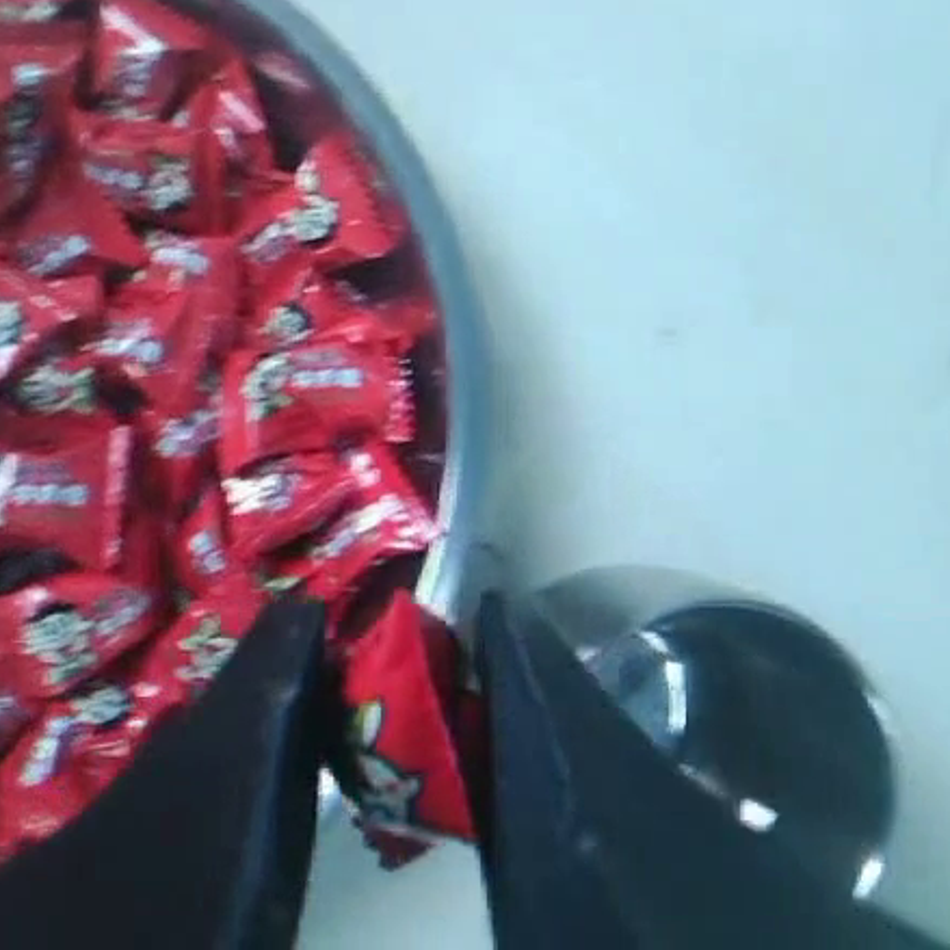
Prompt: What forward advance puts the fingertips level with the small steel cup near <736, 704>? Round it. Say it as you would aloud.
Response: nine centimetres

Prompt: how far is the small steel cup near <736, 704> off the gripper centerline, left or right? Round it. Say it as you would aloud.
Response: right by seven centimetres

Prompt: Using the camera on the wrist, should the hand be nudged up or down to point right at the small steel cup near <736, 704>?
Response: down

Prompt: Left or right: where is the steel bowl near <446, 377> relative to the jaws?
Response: right

